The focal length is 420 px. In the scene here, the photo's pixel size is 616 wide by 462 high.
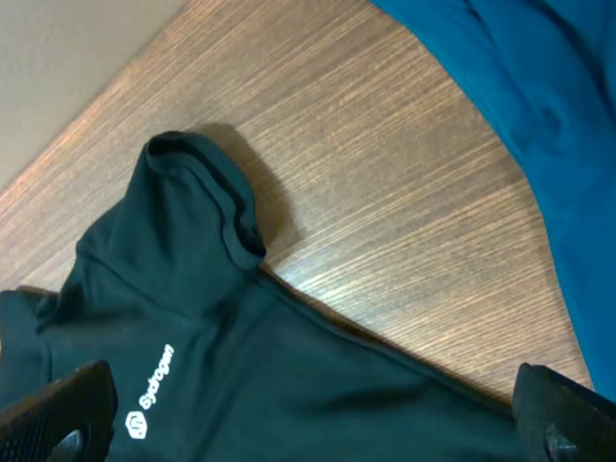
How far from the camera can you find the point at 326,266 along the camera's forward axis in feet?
0.933

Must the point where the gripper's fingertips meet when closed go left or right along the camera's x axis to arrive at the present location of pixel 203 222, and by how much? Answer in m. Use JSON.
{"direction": "left", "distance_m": 0.077}

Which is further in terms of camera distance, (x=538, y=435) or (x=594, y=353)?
(x=594, y=353)

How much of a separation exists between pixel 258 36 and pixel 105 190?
0.633ft

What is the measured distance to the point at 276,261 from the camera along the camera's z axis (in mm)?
302

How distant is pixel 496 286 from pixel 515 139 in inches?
3.32

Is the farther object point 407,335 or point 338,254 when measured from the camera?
point 338,254

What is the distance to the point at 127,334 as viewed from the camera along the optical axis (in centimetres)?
36.8

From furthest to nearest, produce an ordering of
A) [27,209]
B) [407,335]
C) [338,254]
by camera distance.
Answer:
[27,209] → [338,254] → [407,335]

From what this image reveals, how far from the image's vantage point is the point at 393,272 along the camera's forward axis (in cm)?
26.4

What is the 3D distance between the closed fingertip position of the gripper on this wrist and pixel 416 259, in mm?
176

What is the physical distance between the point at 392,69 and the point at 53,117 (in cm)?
31.1

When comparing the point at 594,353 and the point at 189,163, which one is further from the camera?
the point at 189,163

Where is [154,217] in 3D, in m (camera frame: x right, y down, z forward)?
(-0.113, -0.010, 0.311)

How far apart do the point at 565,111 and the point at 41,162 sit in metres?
0.445

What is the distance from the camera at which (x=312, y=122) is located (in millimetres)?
288

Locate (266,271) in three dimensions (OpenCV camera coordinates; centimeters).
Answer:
(-3.0, 2.9, 30.6)

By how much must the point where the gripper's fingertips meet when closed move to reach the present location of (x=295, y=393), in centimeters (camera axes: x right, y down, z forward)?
(-1.2, 8.1, 20.1)

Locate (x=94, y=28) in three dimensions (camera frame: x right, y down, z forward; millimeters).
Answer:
(-161, -153, 317)

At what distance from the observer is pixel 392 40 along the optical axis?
0.860 ft

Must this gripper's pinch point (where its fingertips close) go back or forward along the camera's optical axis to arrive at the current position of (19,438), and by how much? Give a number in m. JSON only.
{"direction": "back", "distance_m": 0.028}

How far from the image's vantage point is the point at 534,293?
0.229 meters

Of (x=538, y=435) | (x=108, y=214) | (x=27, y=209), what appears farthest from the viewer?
(x=27, y=209)

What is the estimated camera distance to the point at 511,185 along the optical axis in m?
0.233

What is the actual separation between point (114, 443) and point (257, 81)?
13.26 inches

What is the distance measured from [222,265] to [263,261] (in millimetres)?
29

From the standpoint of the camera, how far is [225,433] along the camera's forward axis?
0.324 m
